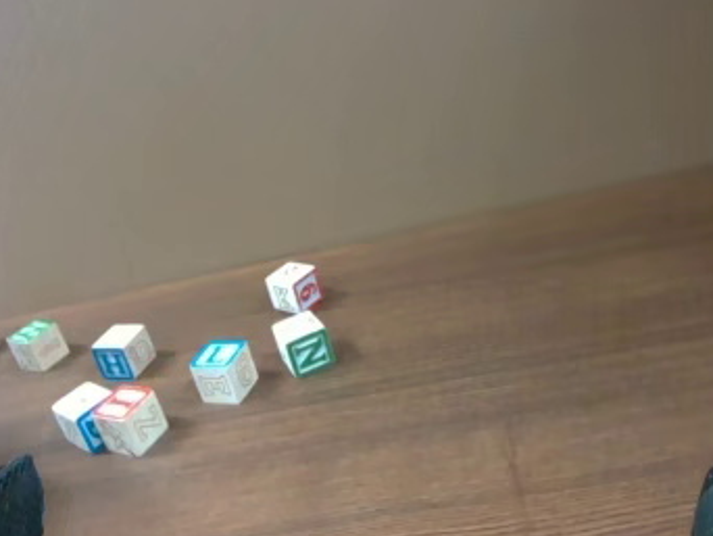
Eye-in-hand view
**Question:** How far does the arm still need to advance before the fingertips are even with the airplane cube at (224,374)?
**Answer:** approximately 11.4 inches

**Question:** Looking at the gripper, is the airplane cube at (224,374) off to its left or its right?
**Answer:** left

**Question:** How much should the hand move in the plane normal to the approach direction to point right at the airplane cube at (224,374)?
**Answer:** left: 3.7 inches and down: 7.2 inches

